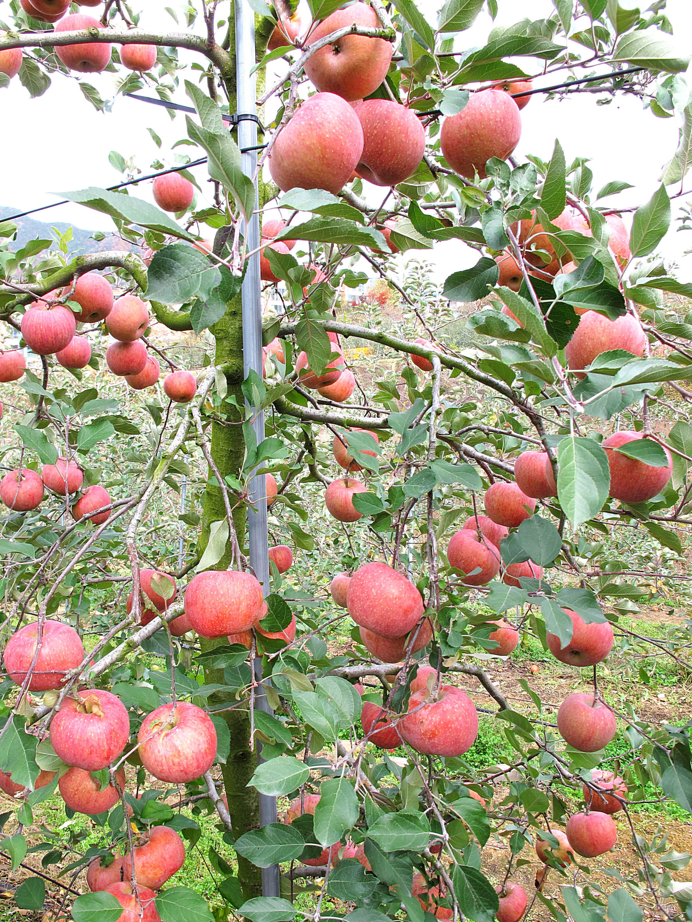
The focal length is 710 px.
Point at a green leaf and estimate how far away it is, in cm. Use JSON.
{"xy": [127, 210], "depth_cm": 50.9}
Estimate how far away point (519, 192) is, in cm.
66.3
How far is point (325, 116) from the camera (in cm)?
62.3
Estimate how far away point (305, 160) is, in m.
0.633
